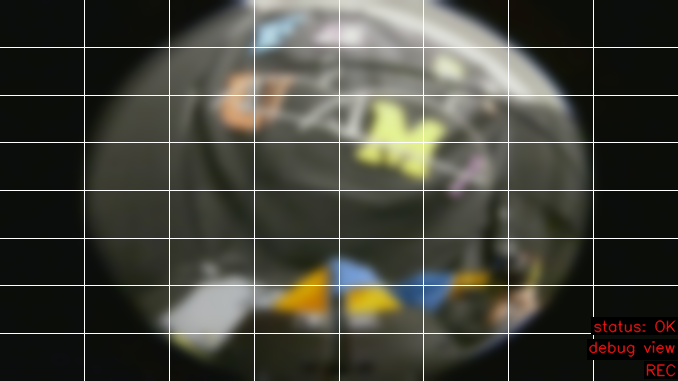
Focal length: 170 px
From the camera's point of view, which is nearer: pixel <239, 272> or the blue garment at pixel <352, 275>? blue garment at pixel <352, 275>
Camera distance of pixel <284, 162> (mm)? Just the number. 612
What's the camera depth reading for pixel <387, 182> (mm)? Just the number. 665
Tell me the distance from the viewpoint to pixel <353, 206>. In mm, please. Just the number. 705
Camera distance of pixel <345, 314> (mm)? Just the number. 65
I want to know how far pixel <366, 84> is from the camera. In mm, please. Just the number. 503
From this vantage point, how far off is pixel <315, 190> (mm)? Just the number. 670
